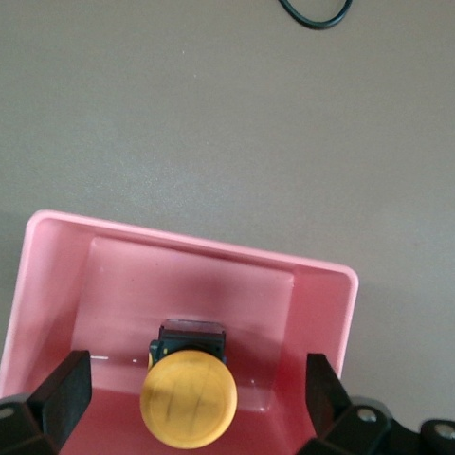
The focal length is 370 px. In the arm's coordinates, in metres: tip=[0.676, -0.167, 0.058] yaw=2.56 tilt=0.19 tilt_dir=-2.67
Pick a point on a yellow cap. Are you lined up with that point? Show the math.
Yellow cap: at (189, 397)
Spot straight below the gripper: (201, 362)
Error right in the image ≈ -0.006 m
Error up in the image ≈ -0.007 m
Image right, in the arm's axes = (cos(yaw), sin(yaw)) = (cos(2.56), sin(2.56)) = (-0.836, 0.549)
Image up, in the arm's axes = (-sin(yaw), cos(yaw)) = (-0.549, -0.836)
Move = error right · image right + error up · image up = -0.006 · (-0.836, 0.549) + (-0.007) · (-0.549, -0.836) = (0.009, 0.003) m
New position = tip + move = (0.676, -0.167) + (0.009, 0.003) = (0.685, -0.164) m
Distance to move = √(0.009² + 0.003²) = 0.009 m
Lined up (within 0.02 m)? 0.009 < 0.02, so yes
